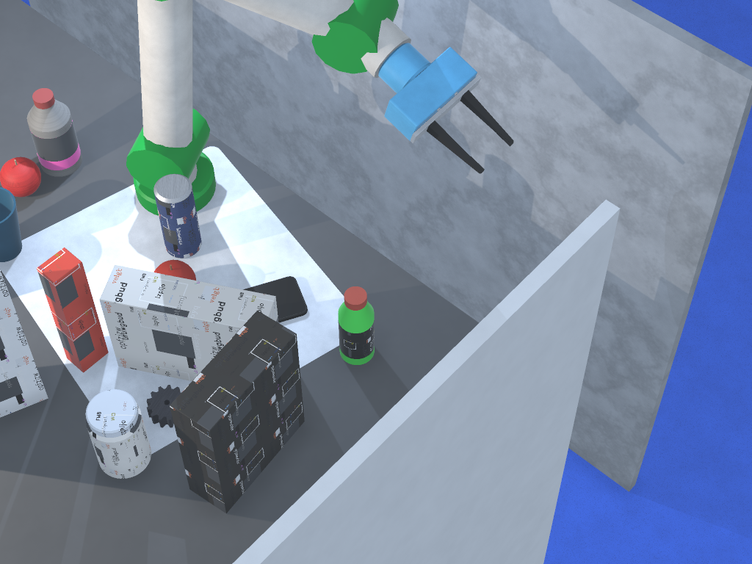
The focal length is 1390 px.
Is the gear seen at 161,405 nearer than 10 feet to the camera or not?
yes
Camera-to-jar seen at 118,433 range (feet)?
Looks like 5.6 feet.
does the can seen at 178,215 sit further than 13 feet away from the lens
no
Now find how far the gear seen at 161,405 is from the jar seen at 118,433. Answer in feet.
Around 0.5 feet.
